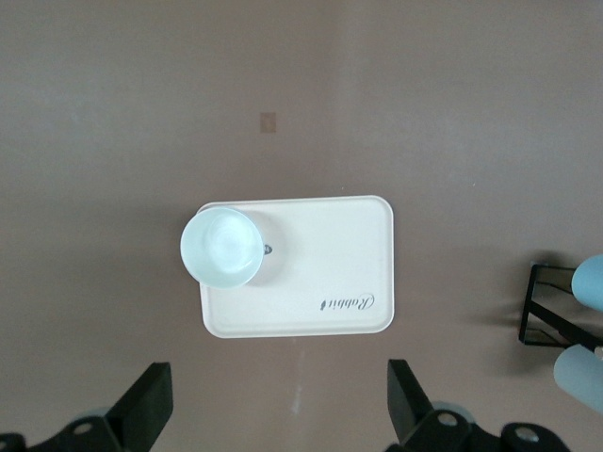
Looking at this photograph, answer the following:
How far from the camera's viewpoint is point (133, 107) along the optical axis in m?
0.549

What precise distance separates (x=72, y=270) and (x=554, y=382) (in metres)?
0.816

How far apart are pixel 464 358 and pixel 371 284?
202 mm

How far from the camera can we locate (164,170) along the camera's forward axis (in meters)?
0.563

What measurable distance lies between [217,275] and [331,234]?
18.5cm

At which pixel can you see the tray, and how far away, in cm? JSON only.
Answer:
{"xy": [330, 265], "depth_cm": 57.7}

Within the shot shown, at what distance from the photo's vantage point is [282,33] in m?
0.527

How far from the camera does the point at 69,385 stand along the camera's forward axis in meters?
0.623

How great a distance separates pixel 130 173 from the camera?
0.565 m

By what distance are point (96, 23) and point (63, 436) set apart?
61.1 cm

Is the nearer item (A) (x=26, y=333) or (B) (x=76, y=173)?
(B) (x=76, y=173)

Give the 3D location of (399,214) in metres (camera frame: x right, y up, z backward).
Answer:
(0.147, 0.025, -0.564)

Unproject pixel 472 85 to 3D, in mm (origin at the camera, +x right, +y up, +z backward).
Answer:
(247, 213, -532)

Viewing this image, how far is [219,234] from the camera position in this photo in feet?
1.833

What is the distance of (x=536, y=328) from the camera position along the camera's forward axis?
583 millimetres

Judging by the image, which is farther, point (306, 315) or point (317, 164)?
point (306, 315)

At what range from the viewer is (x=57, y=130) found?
557 millimetres

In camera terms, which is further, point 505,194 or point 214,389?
point 214,389
